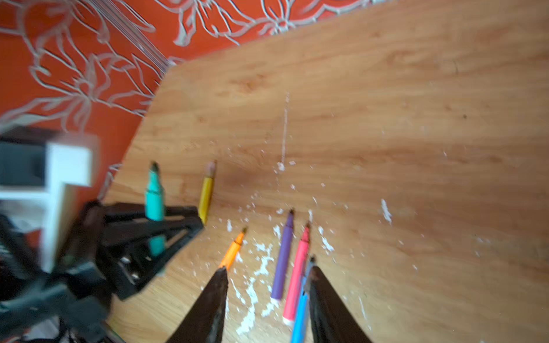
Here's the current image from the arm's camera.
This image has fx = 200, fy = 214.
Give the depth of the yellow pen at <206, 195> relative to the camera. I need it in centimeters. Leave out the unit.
40.1
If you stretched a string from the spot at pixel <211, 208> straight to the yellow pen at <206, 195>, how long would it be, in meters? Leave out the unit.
0.026
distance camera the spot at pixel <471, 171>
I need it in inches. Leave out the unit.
9.9
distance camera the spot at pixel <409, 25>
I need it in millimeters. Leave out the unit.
361
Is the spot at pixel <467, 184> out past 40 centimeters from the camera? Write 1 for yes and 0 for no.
0
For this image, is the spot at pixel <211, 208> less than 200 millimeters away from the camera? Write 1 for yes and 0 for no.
0
